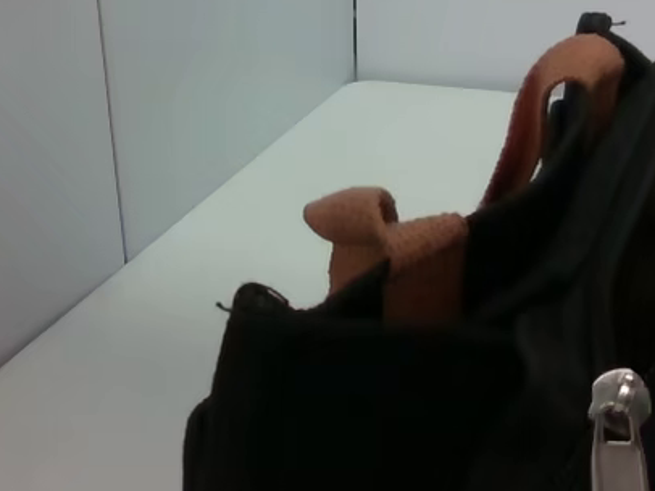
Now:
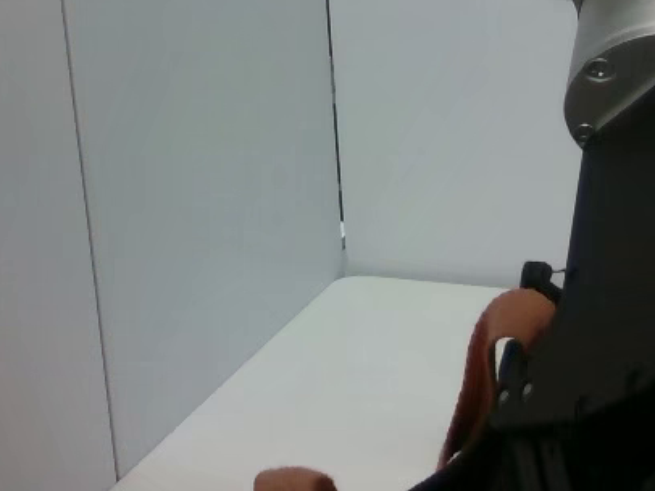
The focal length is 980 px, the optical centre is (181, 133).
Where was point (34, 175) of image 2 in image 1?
out of view
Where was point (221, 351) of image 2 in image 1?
[230, 145]
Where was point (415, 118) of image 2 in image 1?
out of view
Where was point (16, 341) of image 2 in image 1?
[26, 116]
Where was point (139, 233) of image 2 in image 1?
[150, 17]
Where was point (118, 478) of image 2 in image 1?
[126, 261]
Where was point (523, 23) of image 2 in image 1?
out of view
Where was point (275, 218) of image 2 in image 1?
[288, 16]
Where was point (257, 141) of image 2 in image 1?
out of view
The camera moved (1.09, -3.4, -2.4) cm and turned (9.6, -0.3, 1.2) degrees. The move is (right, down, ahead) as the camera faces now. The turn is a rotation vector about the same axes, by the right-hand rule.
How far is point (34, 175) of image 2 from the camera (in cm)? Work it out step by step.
Match in image 1: out of view, so can't triangulate
Estimated depth: about 55.1 cm
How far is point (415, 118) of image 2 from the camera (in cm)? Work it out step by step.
Match in image 1: out of view, so can't triangulate
Estimated depth: about 90.1 cm
